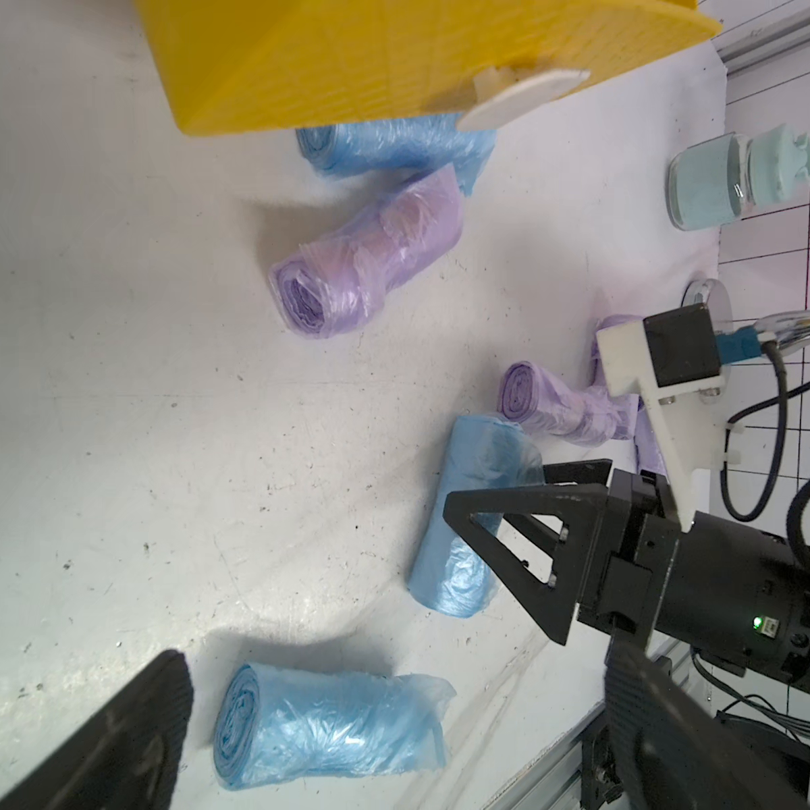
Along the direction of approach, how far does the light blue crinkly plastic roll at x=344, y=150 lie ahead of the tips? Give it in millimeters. About 155 mm.
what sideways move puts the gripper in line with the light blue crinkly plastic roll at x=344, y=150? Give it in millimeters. Estimate: 17 mm left.
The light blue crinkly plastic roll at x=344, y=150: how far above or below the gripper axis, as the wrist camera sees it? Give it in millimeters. Around 92 mm up, I think.
